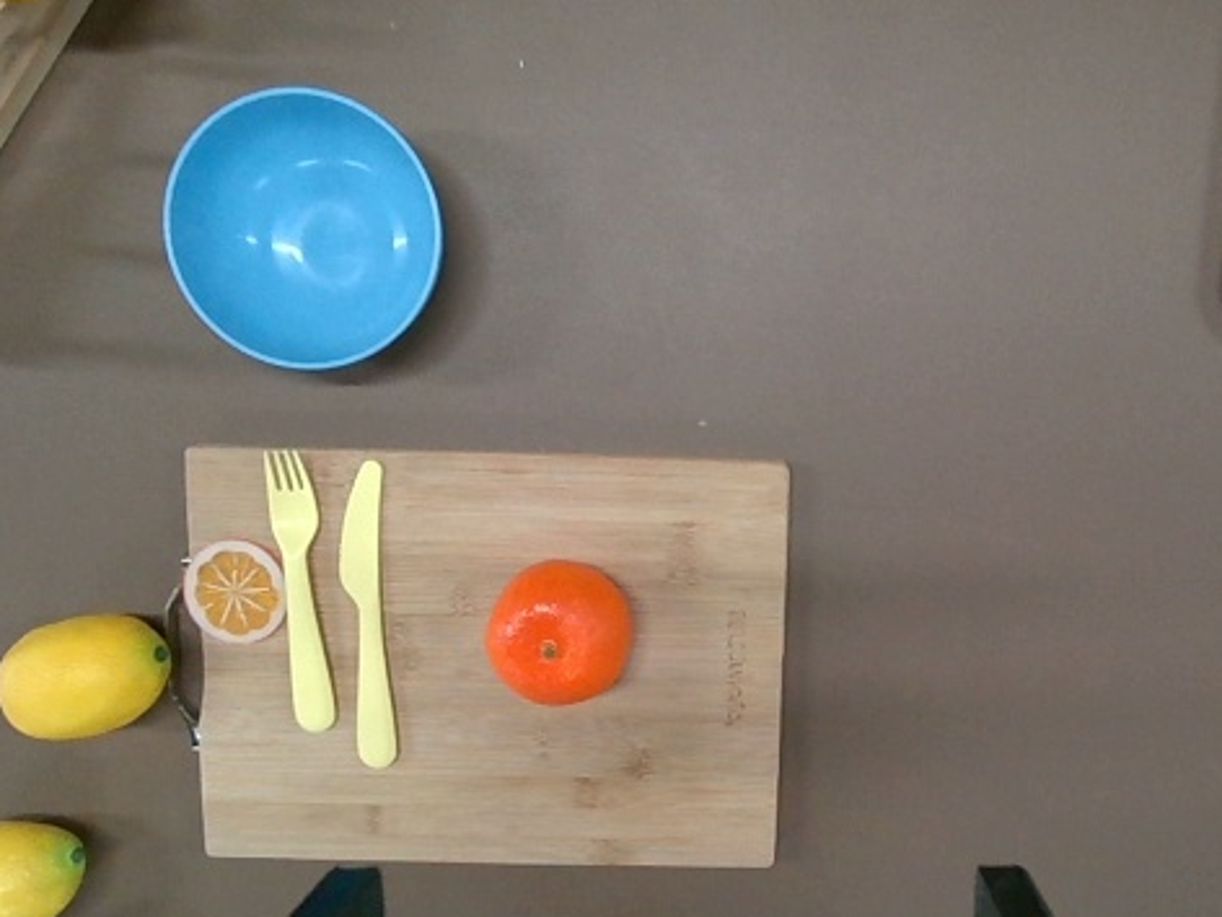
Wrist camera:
Which is narrower in reality: the orange located at column 563, row 622 or the blue bowl located at column 304, row 239?
The orange
Locate the orange located at column 563, row 622 first; is the yellow knife located at column 361, row 537 on its left or right side in the image?
Left
Vertical direction only, in the image: which way is the blue bowl located at column 304, row 239 from the pale yellow fork located at column 291, row 501, up or down?
Up
In the wrist camera image, does the orange located at column 563, row 622 need to be moved right or left to be at the blue bowl located at column 304, row 239?
Left
